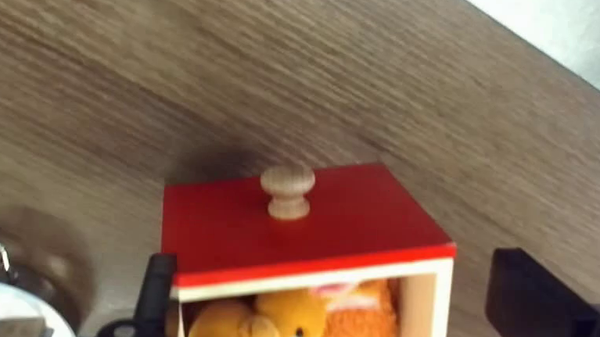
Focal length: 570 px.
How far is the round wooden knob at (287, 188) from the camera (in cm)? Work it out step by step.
True span ≈ 2.1 cm
Opposite edges: (287, 166), (287, 219)
Span in the image = 219 - 166 = 53 px
Distance from the camera = focal length × true span / span in the image = 570 × 2.1 / 53 = 22.6 cm
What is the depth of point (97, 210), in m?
0.304
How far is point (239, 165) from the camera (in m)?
0.299
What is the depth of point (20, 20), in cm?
26.1
